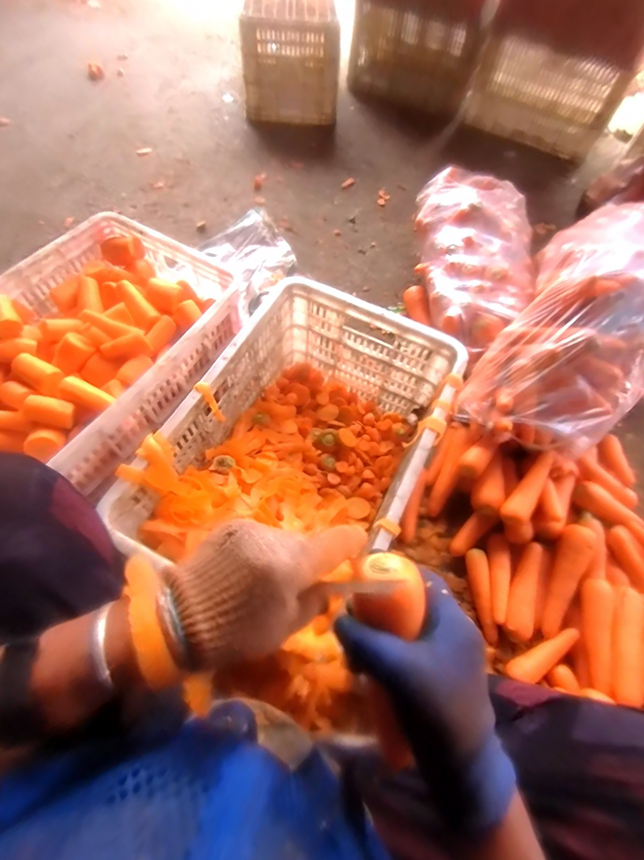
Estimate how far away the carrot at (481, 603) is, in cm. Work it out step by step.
Edge pixels: (474, 548), (488, 643)
True size ≈ 17.9 cm
Size in the image = √((488 − 474)² + (643 − 548)²) = 96 px
Focal length ≈ 400 px
Distance = focal length × true size / size in the image = 400 × 17.9 / 96 = 74.6 cm
